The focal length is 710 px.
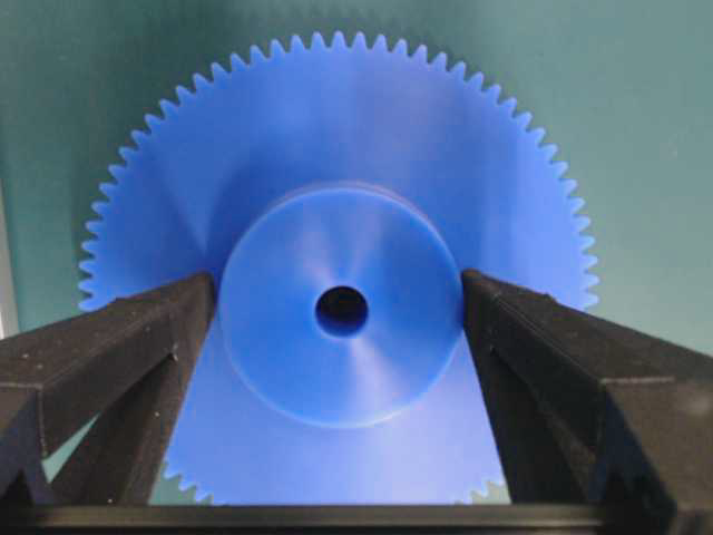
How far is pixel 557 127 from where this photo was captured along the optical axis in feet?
0.604

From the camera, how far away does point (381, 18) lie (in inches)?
7.03

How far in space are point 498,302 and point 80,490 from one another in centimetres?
8.3

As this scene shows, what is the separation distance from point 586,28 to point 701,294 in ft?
0.255

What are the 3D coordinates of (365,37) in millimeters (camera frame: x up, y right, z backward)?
(57, 6, -179)

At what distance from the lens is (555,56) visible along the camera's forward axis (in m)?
0.182

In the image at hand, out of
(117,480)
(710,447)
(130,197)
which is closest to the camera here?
(710,447)

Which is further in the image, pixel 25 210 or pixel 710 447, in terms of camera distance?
pixel 25 210

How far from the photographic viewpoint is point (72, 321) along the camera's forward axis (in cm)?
13.2

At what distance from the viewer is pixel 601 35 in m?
0.182

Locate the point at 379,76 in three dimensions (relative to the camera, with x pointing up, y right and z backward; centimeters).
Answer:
(4.5, 0.9, -17.2)

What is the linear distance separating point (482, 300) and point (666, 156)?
7.8 centimetres

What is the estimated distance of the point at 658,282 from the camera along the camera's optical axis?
19.0 centimetres

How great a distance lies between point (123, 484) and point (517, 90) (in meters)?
0.132

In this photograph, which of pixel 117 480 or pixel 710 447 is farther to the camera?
pixel 117 480

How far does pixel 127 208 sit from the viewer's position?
0.173 meters

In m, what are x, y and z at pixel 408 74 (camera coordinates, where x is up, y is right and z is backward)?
(0.046, 0.016, -0.172)

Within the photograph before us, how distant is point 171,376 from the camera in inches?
5.90

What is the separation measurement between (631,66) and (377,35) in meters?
0.067

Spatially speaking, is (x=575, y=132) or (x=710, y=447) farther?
(x=575, y=132)

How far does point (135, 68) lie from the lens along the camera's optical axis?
17.7 cm

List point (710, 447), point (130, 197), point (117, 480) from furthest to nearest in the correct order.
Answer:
point (130, 197)
point (117, 480)
point (710, 447)

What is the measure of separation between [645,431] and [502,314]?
0.048 meters
